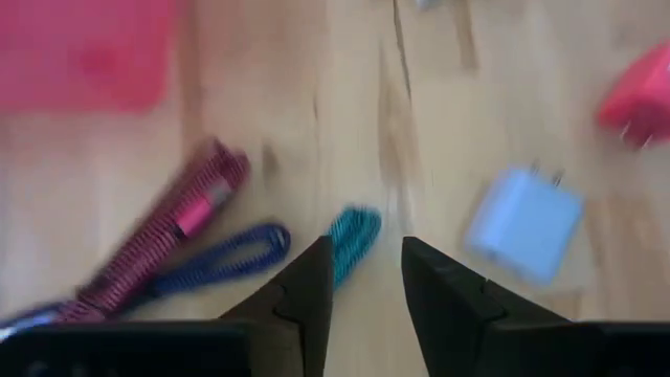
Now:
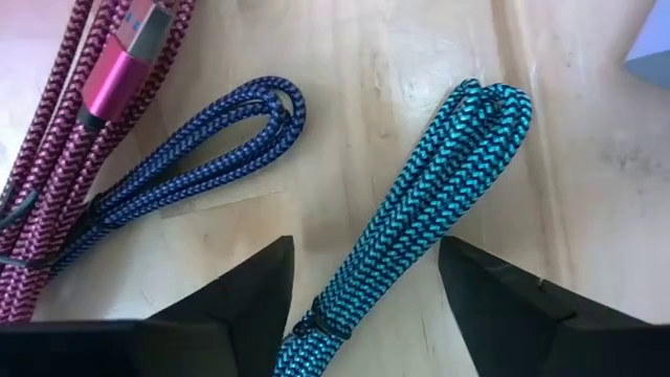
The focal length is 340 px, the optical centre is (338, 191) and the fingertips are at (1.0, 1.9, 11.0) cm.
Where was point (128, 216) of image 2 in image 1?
[168, 290]
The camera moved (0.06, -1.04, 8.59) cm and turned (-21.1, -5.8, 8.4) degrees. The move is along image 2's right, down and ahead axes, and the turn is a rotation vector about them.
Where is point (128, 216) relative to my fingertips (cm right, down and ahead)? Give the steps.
Same point in image 1: (168, 290)
Lens distortion: small
Corrected for the turn = (168, 290) rotated by (21.1, 5.8, -8.4) degrees = (222, 180)
Disparity in x = 222 - 128 = 94 px
Pixels from centre = 222 - 338 = -116 px
Depth = (focal length × move right - pixels from centre × move ahead) / disparity = (340 × 0.06 - (-116) × 8.59) / 94 = (20.4 - (-996.44)) / 94 = 1016.84 / 94 = 10.8 cm
Right of the camera = (x - centre x) × depth / focal length = (128 - 338) × 10.8 / 340 = -6.7 cm
Down from the camera = (y - centre y) × depth / focal length = (216 - 191) × 10.8 / 340 = 0.8 cm
Offset = (right, down, depth) - fingertips = (-6.7, 0.8, 10.8) - (1.0, 1.9, 11.0) = (-7.7, -1.1, -0.2) cm
Is that point where the fingertips would close? no
